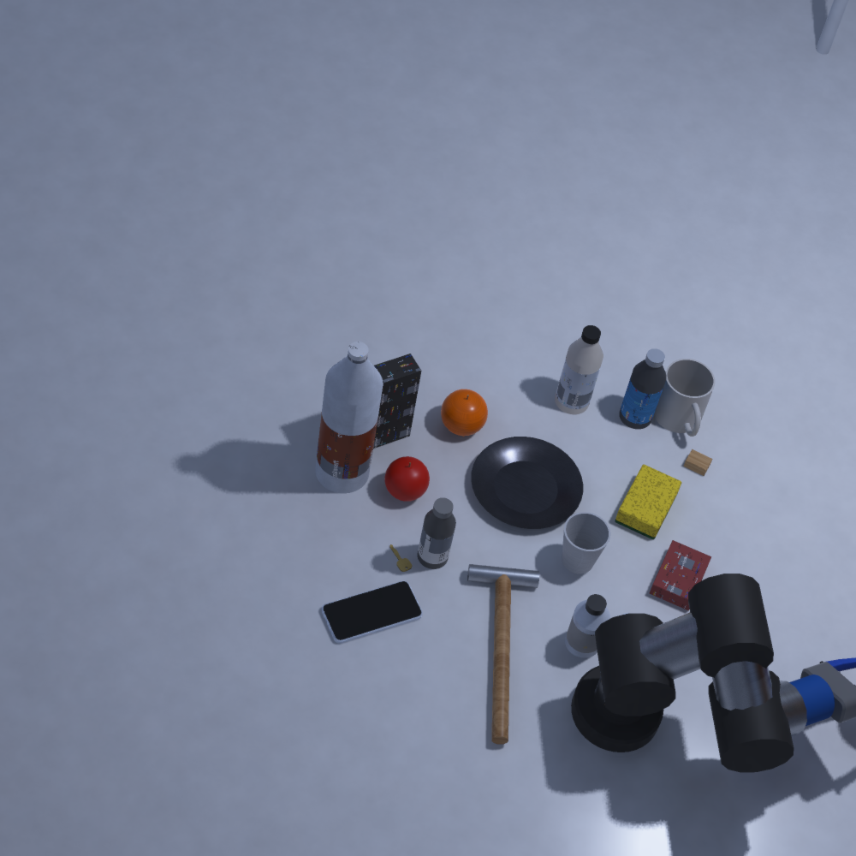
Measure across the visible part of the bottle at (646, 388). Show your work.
Real size ≈ 5.5 cm
Edge pixels: (628, 383), (660, 393)
Size in pixels = √((660 − 628)² + (393 − 383)²) = 34 px
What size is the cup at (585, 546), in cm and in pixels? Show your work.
Real size ≈ 9.7 cm
Edge pixels: (584, 573), (588, 511)
Size in pixels = √((588 − 584)² + (573 − 511)²) = 62 px
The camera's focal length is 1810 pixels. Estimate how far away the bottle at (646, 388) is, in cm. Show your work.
Distance from the camera = focal length × real size / size in pixels = 1810 × 5.5 / 34 = 292.8 cm
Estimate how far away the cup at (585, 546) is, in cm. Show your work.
Distance from the camera = focal length × real size / size in pixels = 1810 × 9.7 / 62 = 283.2 cm
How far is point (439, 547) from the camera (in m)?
2.800
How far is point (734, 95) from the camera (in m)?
3.610
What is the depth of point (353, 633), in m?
2.753
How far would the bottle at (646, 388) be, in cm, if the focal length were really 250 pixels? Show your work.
Distance from the camera = focal length × real size / size in pixels = 250 × 5.5 / 34 = 40.4 cm
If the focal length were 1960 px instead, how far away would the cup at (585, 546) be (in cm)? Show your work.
Distance from the camera = focal length × real size / size in pixels = 1960 × 9.7 / 62 = 306.6 cm
